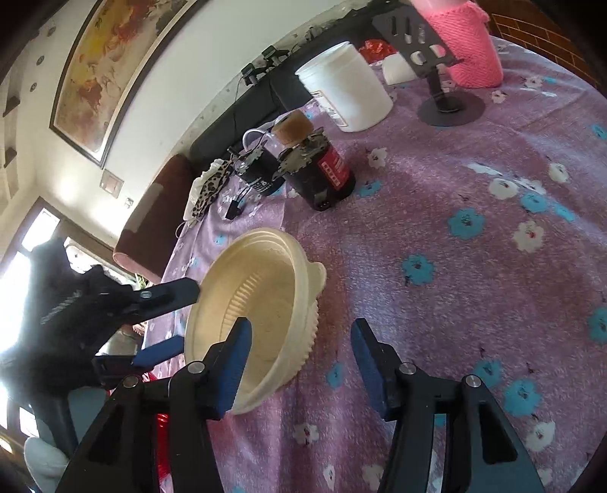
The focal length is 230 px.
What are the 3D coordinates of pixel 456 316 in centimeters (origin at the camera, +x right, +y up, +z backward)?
(8.6, -3.0, -10.5)

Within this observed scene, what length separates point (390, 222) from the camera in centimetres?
16.3

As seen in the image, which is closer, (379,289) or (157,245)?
(379,289)

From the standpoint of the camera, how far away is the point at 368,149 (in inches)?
8.39

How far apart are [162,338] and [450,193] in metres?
0.449

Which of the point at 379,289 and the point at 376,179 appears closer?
the point at 379,289

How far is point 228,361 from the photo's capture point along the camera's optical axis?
3.32 inches

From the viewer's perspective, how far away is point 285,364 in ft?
0.365

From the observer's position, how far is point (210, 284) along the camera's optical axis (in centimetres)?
21.3

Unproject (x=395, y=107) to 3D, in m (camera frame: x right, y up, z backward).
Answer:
(0.121, 0.195, -0.229)

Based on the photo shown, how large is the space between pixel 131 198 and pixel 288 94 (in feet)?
6.622

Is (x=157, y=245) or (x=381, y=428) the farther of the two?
(x=157, y=245)

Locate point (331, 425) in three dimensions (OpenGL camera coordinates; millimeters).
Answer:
(19, -102, -117)

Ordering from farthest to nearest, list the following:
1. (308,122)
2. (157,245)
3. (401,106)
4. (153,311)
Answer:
(157,245)
(401,106)
(308,122)
(153,311)

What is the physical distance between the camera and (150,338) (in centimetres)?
37.4

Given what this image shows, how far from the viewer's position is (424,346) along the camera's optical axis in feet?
0.358

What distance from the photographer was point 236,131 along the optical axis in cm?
125.3

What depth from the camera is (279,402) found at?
0.492 ft

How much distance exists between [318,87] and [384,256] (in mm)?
208

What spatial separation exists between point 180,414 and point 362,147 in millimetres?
260

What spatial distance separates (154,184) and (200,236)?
1326 mm

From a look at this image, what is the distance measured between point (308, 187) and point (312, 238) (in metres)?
0.046

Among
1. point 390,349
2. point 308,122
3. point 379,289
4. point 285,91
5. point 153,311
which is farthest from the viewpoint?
point 285,91
